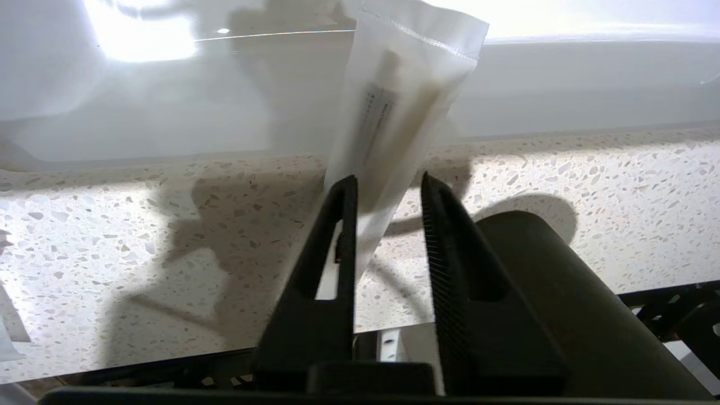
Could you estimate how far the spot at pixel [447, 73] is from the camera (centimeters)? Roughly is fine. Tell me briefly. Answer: Along the camera's viewing axis, the spot at pixel [447, 73] is 12 cm out.
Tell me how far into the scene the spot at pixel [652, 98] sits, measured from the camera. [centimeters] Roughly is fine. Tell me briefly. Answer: From the lens, the spot at pixel [652, 98] is about 21 cm away.
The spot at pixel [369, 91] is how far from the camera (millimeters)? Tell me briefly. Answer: From the lens, the spot at pixel [369, 91] is about 124 mm away.
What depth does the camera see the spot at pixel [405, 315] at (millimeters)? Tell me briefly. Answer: The depth of the spot at pixel [405, 315] is 232 mm.
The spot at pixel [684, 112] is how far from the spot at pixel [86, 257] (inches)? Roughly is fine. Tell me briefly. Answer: distance from the spot at pixel [86, 257] to the spot at pixel [684, 112] is roughly 12 in
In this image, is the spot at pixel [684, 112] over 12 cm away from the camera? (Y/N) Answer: Y.
